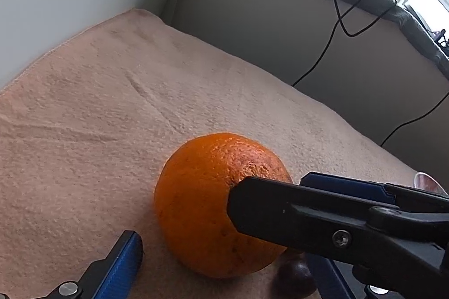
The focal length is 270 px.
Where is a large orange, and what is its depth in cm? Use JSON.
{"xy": [197, 178], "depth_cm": 11.1}
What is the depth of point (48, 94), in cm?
15.0
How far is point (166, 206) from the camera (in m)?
0.114
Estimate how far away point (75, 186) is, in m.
0.126
